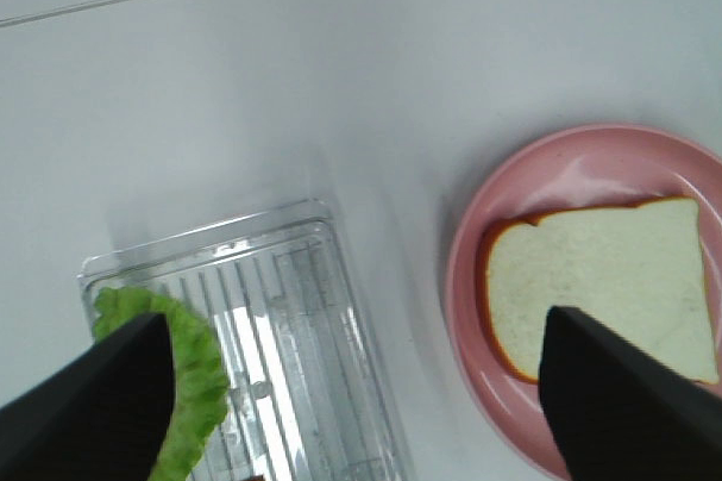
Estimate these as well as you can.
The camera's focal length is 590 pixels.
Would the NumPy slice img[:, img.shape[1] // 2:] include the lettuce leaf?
no
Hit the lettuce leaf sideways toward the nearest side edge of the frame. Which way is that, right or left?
left
